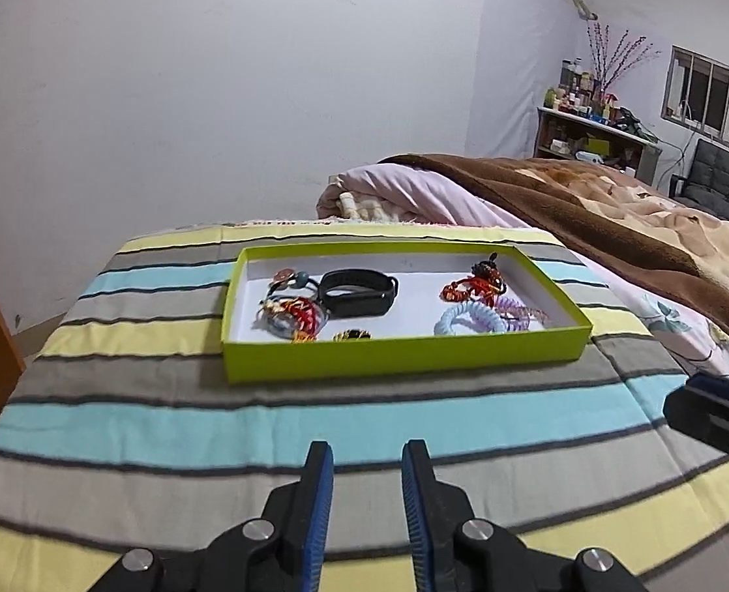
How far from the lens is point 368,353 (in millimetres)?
255

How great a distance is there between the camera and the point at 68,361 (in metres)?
0.255

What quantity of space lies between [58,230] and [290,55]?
927mm

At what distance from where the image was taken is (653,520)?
16.8cm

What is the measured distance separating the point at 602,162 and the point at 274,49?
187.9cm

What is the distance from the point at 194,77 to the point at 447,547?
132.0 cm

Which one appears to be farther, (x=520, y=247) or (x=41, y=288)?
(x=41, y=288)

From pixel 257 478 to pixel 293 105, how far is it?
4.401 feet

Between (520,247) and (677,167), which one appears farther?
(677,167)

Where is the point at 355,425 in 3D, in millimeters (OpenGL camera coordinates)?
(-5, -77, -231)

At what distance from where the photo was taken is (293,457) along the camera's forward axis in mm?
208

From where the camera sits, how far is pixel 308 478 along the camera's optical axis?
93mm

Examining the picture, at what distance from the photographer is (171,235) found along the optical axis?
469 millimetres

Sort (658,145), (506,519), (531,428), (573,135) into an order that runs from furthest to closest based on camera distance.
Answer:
(573,135) > (658,145) > (531,428) > (506,519)

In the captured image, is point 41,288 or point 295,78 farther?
point 295,78

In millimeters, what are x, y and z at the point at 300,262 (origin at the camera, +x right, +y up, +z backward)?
(-60, 32, -379)

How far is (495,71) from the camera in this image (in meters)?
1.781

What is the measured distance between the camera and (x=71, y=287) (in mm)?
1047

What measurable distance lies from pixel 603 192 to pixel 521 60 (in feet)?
4.268

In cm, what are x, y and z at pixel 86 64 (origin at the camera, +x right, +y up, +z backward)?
(-77.2, 69.0, -79.1)

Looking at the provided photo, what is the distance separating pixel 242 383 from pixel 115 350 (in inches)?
4.69

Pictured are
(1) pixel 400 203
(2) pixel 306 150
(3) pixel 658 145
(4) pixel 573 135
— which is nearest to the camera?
(1) pixel 400 203

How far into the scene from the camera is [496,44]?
1.692m
